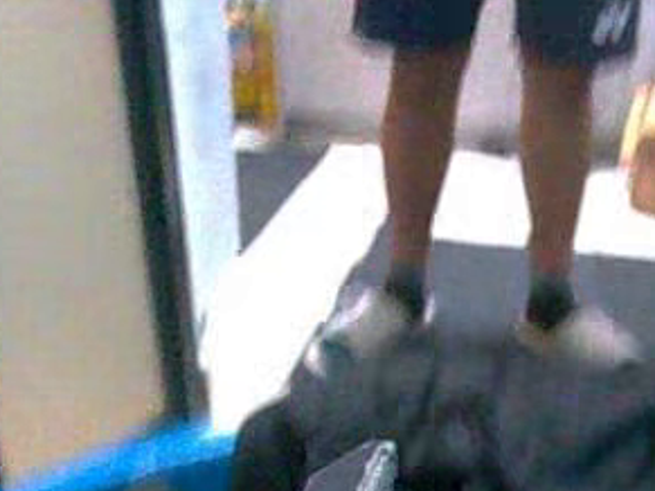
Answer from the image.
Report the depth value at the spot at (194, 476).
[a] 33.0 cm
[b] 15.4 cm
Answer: [a]
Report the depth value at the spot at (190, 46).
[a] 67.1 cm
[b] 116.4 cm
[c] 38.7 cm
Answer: [b]
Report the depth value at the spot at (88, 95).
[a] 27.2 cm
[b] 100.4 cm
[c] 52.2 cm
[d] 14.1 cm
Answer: [b]
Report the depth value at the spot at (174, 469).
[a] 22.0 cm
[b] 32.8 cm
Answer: [b]
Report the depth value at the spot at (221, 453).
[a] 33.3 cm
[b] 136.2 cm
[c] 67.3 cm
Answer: [a]
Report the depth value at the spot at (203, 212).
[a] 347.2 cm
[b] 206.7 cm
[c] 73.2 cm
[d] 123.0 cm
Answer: [d]
